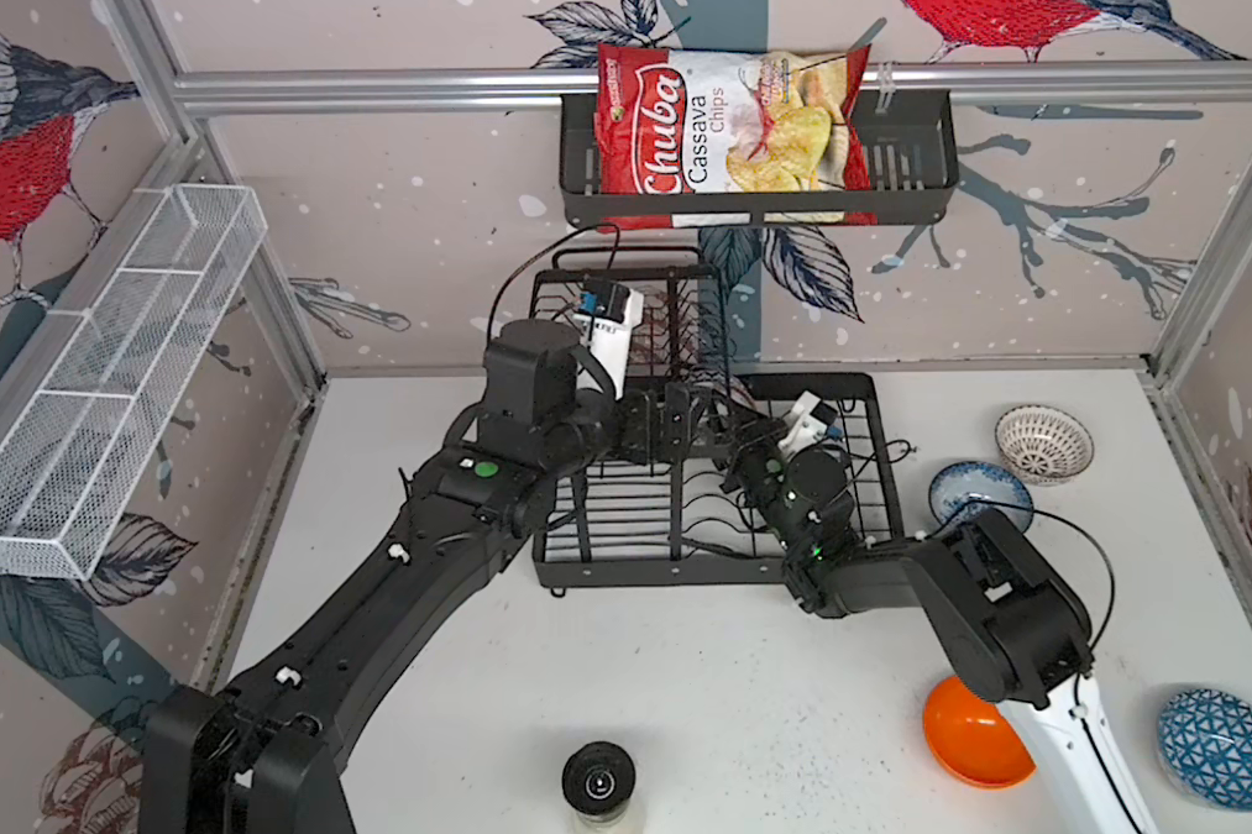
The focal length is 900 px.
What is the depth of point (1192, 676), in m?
0.953
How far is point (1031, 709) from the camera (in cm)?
65.3
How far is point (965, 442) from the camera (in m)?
1.157
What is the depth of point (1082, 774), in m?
0.653
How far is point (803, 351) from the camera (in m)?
1.278
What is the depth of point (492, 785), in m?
0.875
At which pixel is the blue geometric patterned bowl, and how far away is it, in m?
(1209, 739), 0.888 m
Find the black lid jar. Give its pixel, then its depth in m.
(598, 777), 0.761 m
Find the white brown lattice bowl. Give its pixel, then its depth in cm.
(1046, 445), 113.4 cm
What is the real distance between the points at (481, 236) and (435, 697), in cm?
56.7
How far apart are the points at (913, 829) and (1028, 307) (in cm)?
72.2
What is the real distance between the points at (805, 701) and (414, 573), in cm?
52.1
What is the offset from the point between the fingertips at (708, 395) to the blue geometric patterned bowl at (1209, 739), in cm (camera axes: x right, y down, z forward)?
49.2, 34.7, -13.3
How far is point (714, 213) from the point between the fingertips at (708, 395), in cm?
20.6
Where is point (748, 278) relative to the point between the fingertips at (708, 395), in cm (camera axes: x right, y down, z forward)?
5.6, -16.6, 17.7
